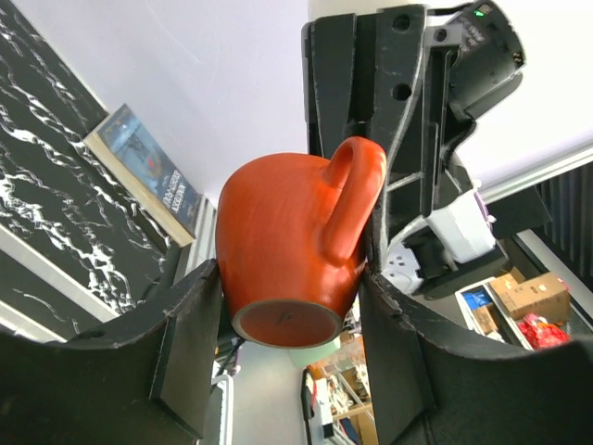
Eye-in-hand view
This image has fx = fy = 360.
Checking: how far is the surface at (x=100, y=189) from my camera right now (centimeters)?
Depth: 46.7 cm.
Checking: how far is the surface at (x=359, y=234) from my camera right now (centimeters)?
Depth: 11.4 cm.
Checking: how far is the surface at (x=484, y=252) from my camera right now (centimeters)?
Depth: 46.0 cm.
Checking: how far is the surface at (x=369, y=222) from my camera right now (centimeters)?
Depth: 12.9 cm.
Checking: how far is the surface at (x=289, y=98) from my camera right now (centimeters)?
Depth: 64.8 cm.
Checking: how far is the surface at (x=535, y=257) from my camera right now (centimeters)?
Depth: 363.1 cm.
